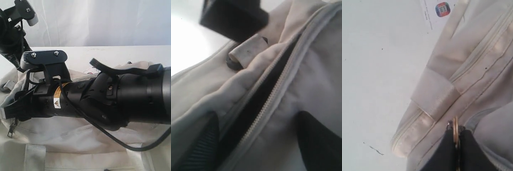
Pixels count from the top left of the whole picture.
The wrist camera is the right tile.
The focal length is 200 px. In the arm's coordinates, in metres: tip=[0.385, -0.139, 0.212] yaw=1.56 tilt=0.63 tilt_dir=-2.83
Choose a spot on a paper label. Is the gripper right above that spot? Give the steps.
Paper label: pixel (442, 8)
Spot straight below the gripper: (485, 142)
Offset right in the image ~ -0.066 m
Offset up in the image ~ 0.224 m
Image right, in the arm's axes = (cos(yaw), sin(yaw)) = (cos(1.56), sin(1.56)) = (0.011, 1.000)
Image up, in the arm's axes = (-sin(yaw), cos(yaw)) = (-1.000, 0.011)
Move = offset right * image right + offset up * image up = -0.066 * (0.011, 1.000) + 0.224 * (-1.000, 0.011) = (-0.225, -0.064) m
New position = tip + move = (0.385, -0.139) + (-0.225, -0.064) = (0.160, -0.203) m
Length of the move = sqrt((-0.225)**2 + (-0.064)**2) = 0.234 m
Lined up (within 0.02 m)? 0.234 >= 0.02, so no
